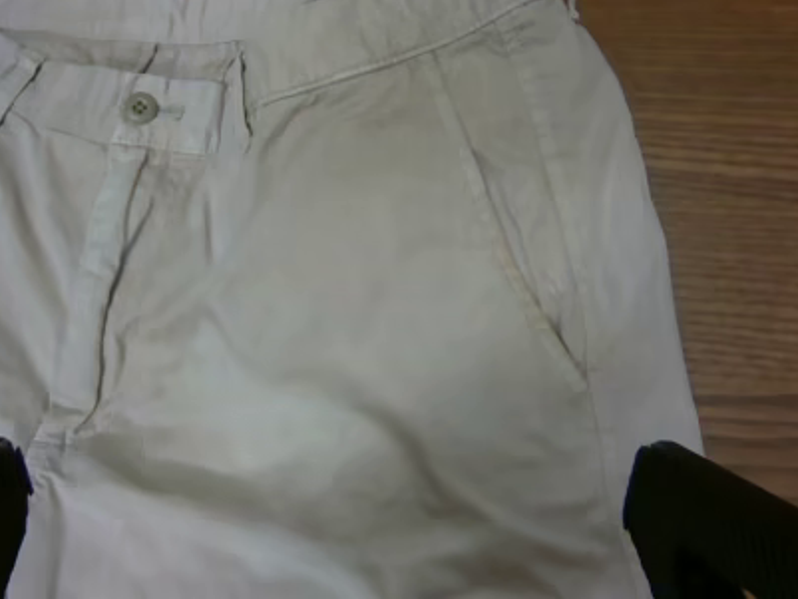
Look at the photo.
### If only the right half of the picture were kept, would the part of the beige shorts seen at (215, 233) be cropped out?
Yes

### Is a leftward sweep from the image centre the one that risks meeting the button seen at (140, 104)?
Yes

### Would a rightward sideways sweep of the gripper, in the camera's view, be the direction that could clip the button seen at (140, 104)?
No

